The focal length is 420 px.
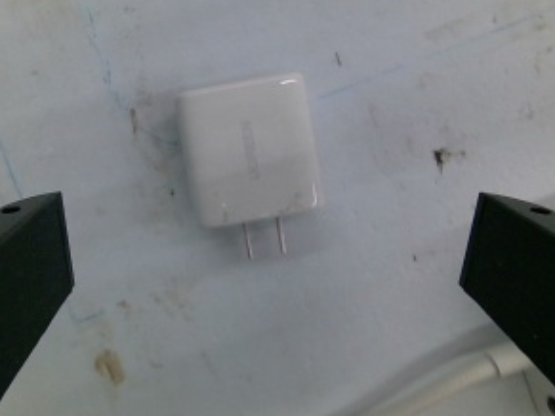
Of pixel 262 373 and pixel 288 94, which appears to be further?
pixel 262 373

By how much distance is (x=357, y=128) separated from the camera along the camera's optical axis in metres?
0.17

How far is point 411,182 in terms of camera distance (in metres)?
0.18

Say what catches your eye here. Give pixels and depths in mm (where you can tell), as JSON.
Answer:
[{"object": "cord", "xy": [433, 390]}, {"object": "small white plug adapter", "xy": [250, 161], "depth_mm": 143}]

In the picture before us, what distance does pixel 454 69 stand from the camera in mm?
176

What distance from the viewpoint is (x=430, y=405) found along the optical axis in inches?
7.03

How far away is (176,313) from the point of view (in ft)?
0.57

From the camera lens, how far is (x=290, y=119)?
0.14m

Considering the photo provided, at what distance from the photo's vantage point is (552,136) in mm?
183

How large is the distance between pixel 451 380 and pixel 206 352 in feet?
0.33

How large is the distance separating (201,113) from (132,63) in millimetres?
45

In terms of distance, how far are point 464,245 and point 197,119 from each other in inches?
4.82

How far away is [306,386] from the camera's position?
18.2cm

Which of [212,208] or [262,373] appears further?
[262,373]

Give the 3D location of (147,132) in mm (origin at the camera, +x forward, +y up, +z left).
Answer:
(164, 31, 53)

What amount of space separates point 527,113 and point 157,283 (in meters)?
0.17

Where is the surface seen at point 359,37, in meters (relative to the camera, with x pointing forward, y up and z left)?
(0.171, 0.069, -0.033)
